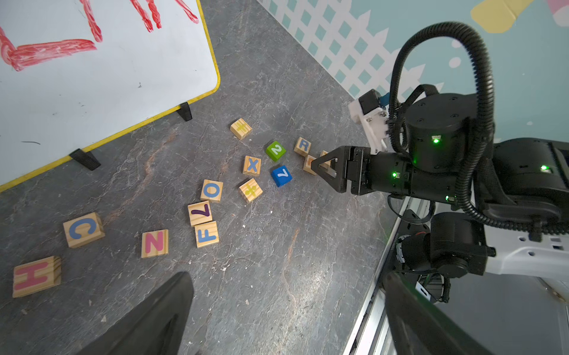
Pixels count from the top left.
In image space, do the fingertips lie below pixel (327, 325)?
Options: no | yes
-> no
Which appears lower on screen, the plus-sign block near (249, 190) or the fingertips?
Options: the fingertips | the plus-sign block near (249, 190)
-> the fingertips
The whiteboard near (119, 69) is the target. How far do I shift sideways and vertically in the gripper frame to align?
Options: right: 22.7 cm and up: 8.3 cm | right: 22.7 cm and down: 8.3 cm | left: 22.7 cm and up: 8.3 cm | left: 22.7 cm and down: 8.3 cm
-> left: 22.7 cm and up: 8.3 cm
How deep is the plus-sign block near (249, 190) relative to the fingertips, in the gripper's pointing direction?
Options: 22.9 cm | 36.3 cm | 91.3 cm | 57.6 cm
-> 22.9 cm
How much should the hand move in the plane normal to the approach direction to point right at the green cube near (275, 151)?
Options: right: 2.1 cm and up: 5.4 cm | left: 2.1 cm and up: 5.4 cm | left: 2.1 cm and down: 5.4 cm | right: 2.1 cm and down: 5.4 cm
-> left: 2.1 cm and down: 5.4 cm
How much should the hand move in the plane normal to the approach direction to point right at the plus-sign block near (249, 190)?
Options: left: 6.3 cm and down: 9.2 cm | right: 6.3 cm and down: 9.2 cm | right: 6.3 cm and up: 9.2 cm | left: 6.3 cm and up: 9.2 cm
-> left: 6.3 cm and down: 9.2 cm
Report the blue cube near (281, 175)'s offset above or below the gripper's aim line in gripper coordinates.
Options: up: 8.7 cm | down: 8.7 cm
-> down: 8.7 cm
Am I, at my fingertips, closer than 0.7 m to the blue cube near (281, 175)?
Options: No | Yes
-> Yes
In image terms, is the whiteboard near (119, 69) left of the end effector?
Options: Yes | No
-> Yes
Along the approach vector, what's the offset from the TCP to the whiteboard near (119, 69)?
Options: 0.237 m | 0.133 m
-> 0.237 m
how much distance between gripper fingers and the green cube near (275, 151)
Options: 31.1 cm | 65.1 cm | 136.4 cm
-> 31.1 cm
